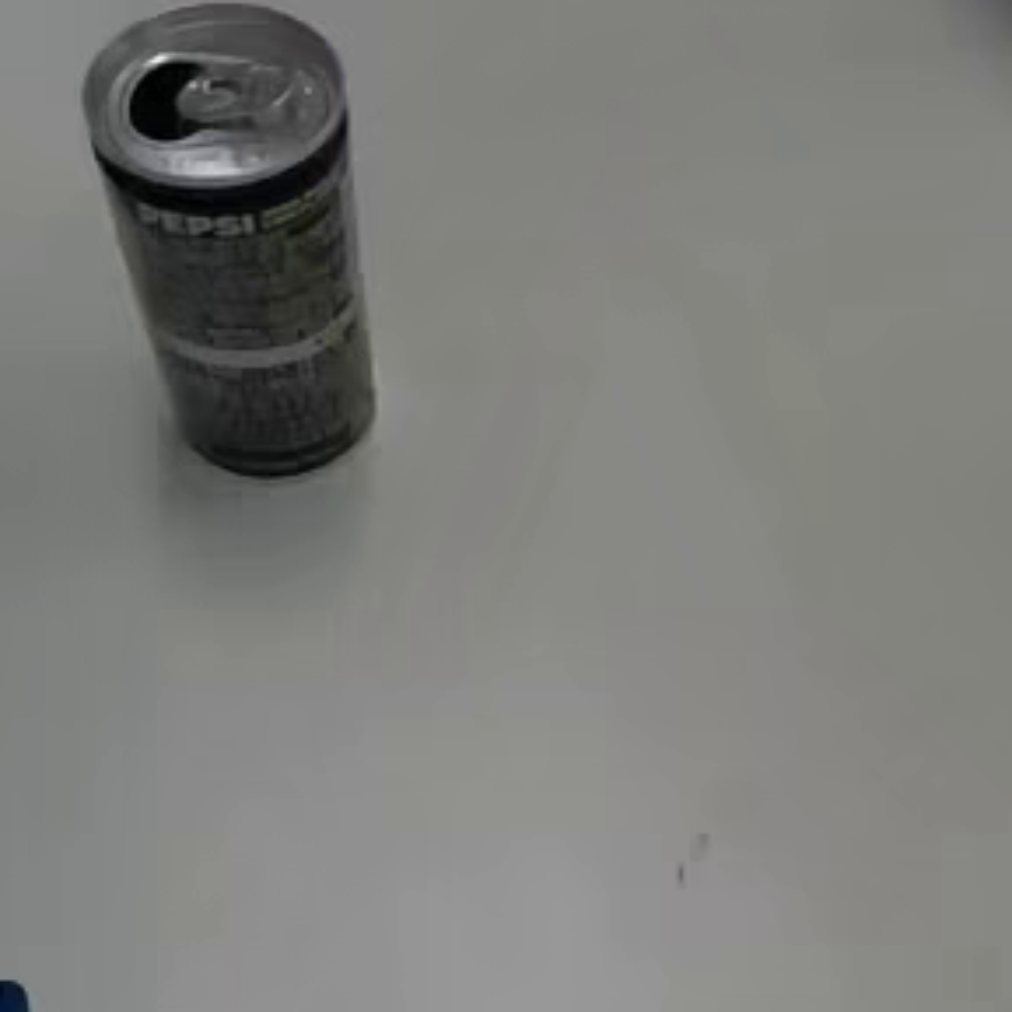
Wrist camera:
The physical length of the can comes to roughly 10.7 centimeters.
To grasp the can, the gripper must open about 5.0 centimeters.
